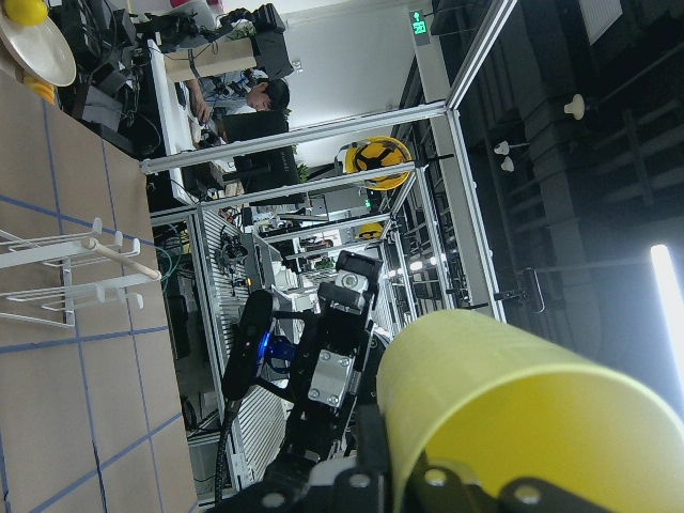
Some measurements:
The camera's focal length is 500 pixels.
Pixel <485, 466> is at a depth of 18.2 cm.
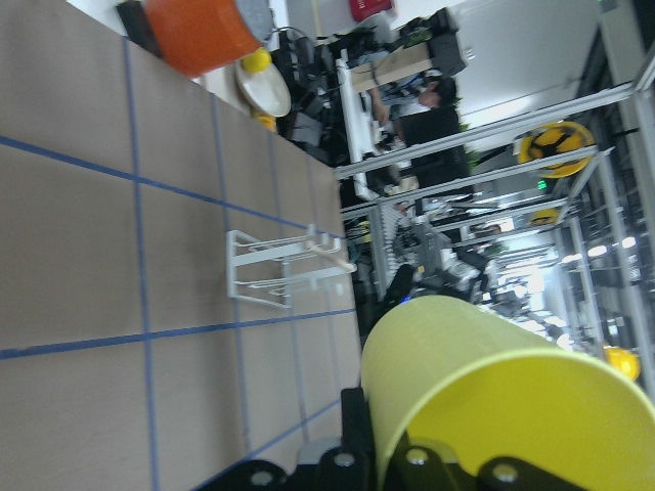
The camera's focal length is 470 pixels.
Pixel <176, 195> is at a depth of 80.6 cm.
